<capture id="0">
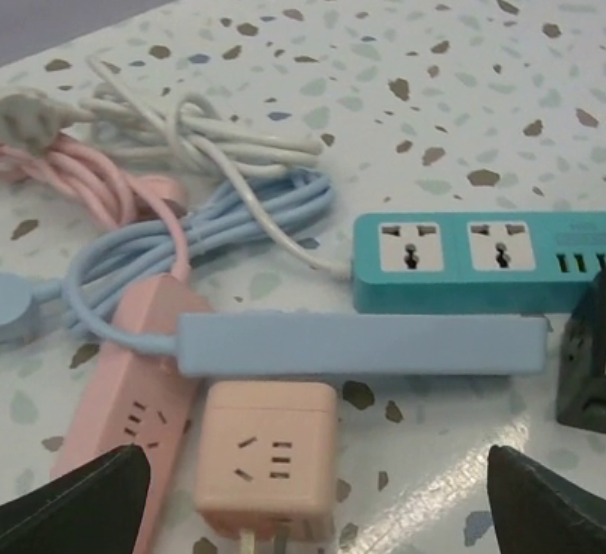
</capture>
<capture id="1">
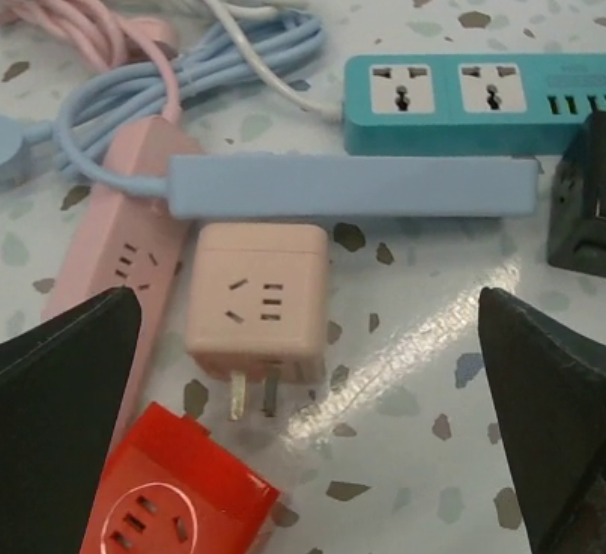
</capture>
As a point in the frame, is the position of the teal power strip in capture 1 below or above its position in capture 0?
Above
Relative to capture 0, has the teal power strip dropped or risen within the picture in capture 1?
Risen
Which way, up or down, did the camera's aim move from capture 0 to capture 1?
Down
